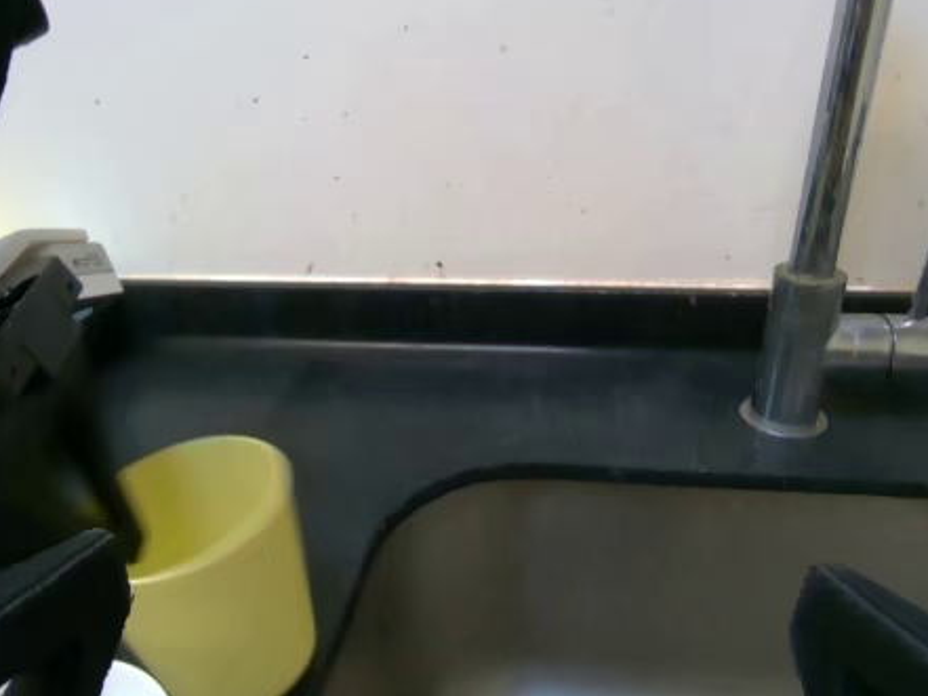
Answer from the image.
Which side of the yellow cup located at column 222, row 608 would I tap, left or right as seen in the image, to move it farther from the faucet located at column 815, row 339?
A: right
B: left
A
Which of the yellow cup located at column 222, row 608 or the faucet located at column 815, row 339 could the wrist camera touch with a shorter straight move?
A: the faucet
B: the yellow cup
B
After a horizontal flip of the image, would the faucet located at column 815, row 339 sit on the right side of the yellow cup located at column 222, row 608?
A: yes
B: no
B
If the yellow cup located at column 222, row 608 were put where the faucet located at column 815, row 339 is and the faucet located at column 815, row 339 where the yellow cup located at column 222, row 608 is, would the faucet located at column 815, row 339 be moving toward the camera?
A: yes
B: no
A
